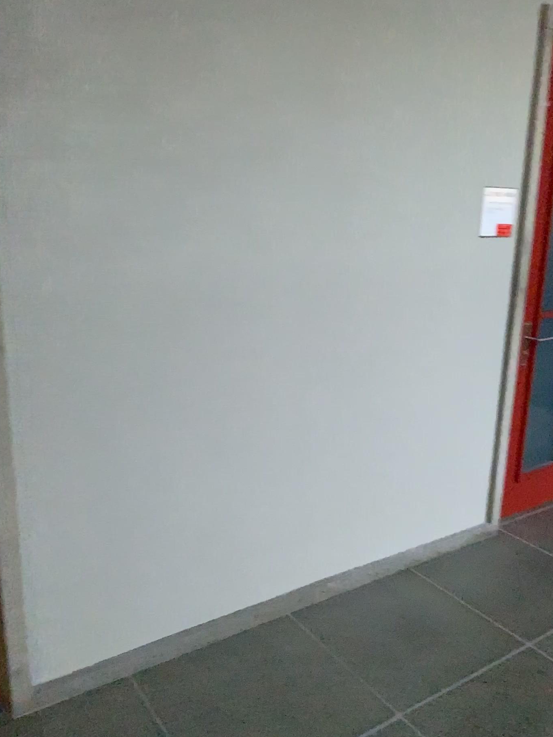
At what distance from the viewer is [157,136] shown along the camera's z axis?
1.95 meters

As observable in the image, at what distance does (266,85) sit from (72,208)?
780 mm

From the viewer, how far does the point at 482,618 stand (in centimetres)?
262

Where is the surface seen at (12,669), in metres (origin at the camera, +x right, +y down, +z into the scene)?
(-0.84, 0.96, 2.05)

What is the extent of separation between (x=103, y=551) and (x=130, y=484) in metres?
0.24

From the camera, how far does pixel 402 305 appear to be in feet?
8.83

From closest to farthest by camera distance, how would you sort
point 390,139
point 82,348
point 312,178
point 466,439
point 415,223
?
point 82,348, point 312,178, point 390,139, point 415,223, point 466,439

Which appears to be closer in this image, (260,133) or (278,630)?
(260,133)

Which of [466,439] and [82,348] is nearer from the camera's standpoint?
[82,348]

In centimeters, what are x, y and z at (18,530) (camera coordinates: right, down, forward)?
(-79, 49, 197)

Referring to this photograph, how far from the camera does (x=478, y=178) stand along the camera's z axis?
278 cm

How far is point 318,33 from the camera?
219 centimetres

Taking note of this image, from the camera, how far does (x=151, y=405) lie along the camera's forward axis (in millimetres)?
2139

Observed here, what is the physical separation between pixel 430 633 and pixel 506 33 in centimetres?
246

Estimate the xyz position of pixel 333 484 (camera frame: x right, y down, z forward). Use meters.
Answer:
(0.24, 0.48, 2.69)

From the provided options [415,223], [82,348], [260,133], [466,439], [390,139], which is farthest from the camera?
[466,439]

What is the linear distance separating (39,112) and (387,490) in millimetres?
2043

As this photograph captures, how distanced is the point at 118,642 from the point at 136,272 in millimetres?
1286

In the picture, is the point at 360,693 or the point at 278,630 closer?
the point at 360,693

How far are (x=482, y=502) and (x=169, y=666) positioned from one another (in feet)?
5.89

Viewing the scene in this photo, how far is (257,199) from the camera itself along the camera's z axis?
7.21 feet

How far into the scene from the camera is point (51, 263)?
185cm

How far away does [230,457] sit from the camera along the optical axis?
237 cm
